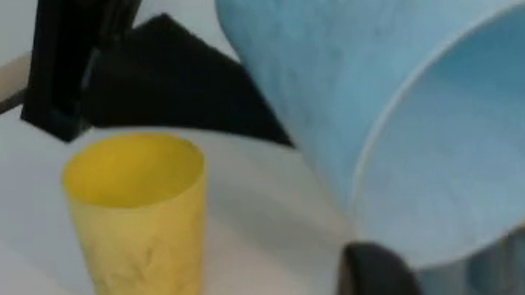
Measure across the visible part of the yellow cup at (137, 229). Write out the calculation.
Physical span ≈ 6.7 cm
Endpoints: (76, 229), (203, 229)
Apparent span = 203 - 76 = 127 px
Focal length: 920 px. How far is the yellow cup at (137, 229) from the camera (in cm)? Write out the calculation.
Distance from the camera = focal length · physical span / apparent span = 920 · 6.7 / 127 = 48.5 cm
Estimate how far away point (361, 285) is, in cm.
10.3
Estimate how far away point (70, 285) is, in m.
0.538
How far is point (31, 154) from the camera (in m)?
0.675
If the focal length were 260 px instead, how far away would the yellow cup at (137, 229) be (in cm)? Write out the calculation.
Distance from the camera = focal length · physical span / apparent span = 260 · 6.7 / 127 = 13.7 cm
